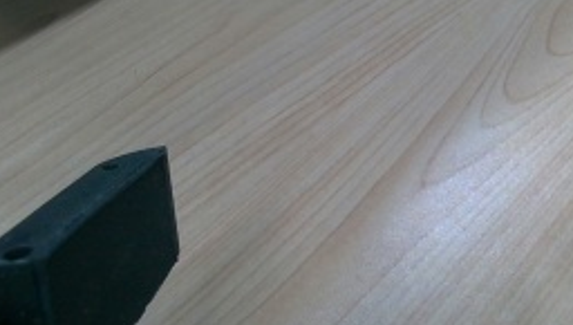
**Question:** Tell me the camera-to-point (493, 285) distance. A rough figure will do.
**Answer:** 11 centimetres or so.

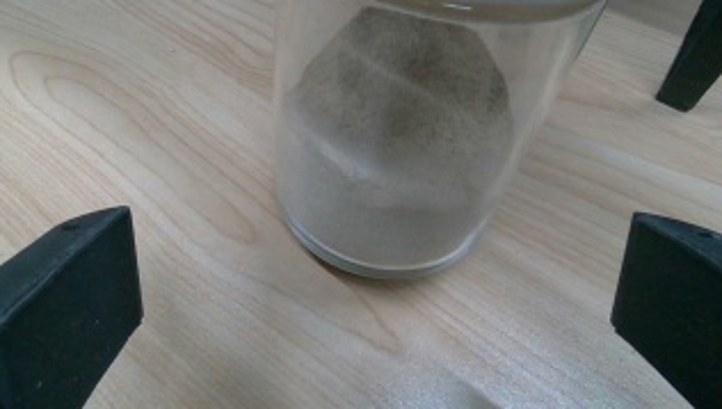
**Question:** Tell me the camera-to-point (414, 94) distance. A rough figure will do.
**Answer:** 8 centimetres or so.

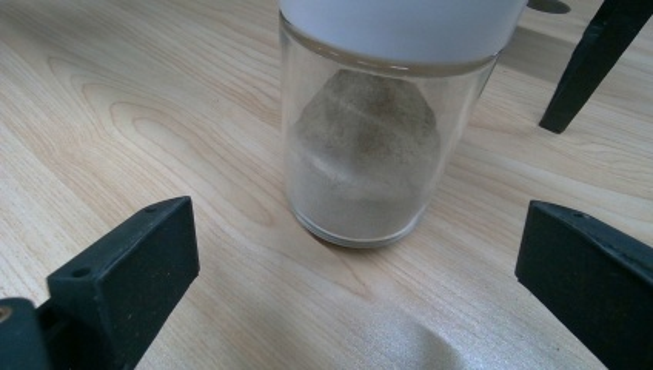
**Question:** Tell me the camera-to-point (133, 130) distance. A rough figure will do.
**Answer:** 15 centimetres or so.

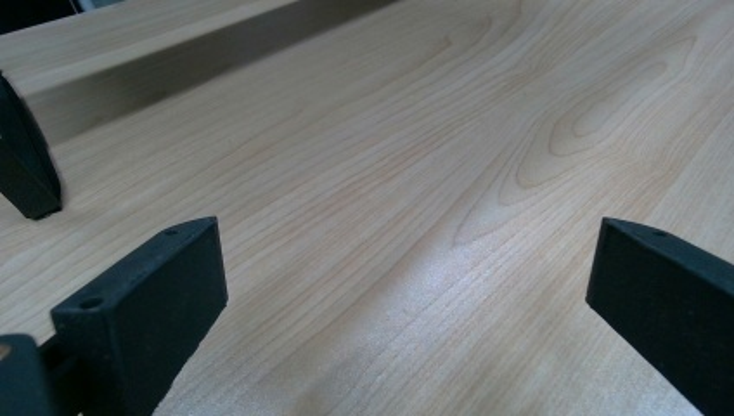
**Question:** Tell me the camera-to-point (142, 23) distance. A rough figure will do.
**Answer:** 32 centimetres or so.

